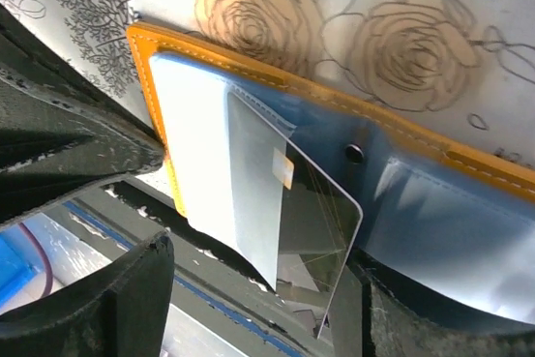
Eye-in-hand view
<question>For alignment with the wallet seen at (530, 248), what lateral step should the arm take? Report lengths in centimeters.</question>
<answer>right: 6.3 cm</answer>
